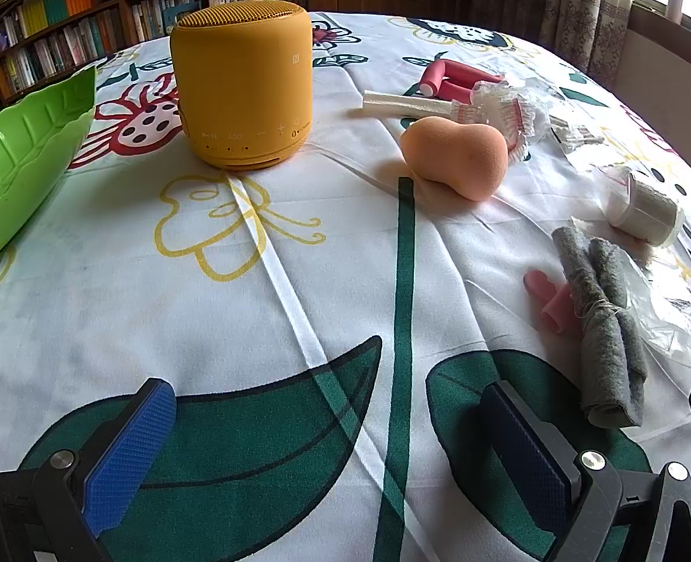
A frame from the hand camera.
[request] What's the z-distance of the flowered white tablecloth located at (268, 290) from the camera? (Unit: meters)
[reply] 0.133 meters
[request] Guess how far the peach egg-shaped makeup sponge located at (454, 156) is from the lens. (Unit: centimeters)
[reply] 15.4 centimeters
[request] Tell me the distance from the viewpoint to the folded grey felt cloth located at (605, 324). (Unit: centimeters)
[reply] 10.3 centimeters
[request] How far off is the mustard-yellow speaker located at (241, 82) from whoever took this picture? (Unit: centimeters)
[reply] 13.4 centimeters
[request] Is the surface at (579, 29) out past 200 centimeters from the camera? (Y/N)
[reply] N
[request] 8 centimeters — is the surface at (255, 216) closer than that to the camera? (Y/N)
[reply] N
